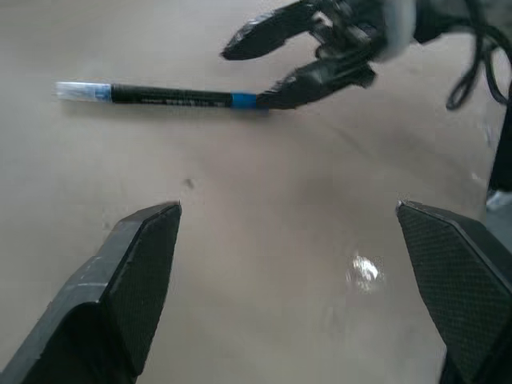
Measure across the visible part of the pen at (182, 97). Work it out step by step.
True span ≈ 13.8 cm
Edge pixels: (56, 89), (256, 102)
Apparent span = √((256 - 56)² + (102 - 89)²) = 200 px
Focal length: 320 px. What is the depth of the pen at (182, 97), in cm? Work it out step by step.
Distance = focal length · true span / apparent span = 320 · 13.8 / 200 = 22.1 cm
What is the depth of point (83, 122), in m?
0.199
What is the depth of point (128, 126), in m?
0.207
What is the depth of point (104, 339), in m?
0.061
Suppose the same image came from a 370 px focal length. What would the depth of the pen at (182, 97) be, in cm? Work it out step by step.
Distance = focal length · true span / apparent span = 370 · 13.8 / 200 = 25.5 cm
